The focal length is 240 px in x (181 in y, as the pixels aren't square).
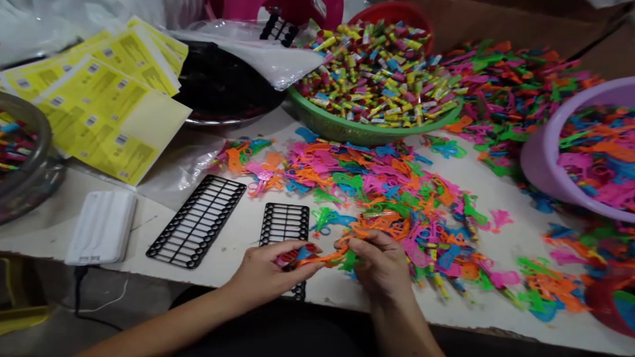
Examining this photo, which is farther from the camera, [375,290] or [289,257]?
[375,290]

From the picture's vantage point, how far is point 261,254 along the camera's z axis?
0.23 metres

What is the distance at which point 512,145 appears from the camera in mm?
664

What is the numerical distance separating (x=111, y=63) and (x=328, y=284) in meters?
0.62

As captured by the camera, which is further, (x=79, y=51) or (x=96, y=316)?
(x=96, y=316)

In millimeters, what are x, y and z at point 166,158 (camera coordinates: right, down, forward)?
(-280, -48, 420)

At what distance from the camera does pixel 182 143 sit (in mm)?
489

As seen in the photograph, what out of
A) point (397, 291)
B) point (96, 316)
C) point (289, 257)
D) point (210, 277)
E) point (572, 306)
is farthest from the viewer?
point (96, 316)

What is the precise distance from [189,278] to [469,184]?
62.3 centimetres

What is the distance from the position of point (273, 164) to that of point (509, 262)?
1.706 feet

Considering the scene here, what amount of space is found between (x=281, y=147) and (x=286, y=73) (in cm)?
18.2

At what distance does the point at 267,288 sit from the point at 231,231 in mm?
194

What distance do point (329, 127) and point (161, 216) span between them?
366 mm

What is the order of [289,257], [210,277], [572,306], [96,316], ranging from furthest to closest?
1. [96,316]
2. [572,306]
3. [210,277]
4. [289,257]

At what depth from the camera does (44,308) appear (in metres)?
0.61

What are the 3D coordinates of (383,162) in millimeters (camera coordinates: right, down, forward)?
(129, -40, 518)

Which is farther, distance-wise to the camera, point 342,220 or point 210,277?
point 342,220

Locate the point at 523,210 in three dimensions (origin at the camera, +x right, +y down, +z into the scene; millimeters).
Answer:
(432, 96, 576)

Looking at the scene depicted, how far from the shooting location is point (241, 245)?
380 millimetres

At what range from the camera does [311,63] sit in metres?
0.42

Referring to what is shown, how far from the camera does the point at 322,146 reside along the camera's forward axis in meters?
0.52

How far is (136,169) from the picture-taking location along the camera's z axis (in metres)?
0.39

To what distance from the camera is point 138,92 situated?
1.258 feet
